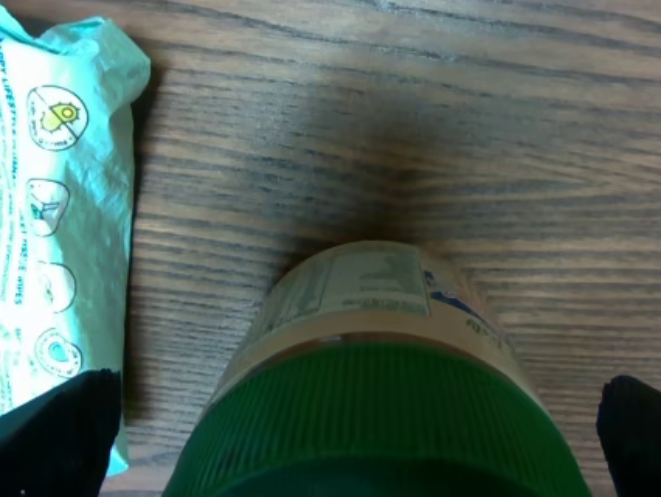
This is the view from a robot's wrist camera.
### For alignment with the teal packet at (x=2, y=165), what lateral step should the arm take? A rough figure will do.
Left 0.08 meters

### How far ahead, along the approach direction, is the teal packet at (x=2, y=165) from the gripper fingers? A rough figure will do.
Approximately 0.03 meters

### From the wrist camera view, how far is the green-lidded jar at (x=374, y=403) from the fingertips? A rough figure will do.
Approximately 0.04 meters

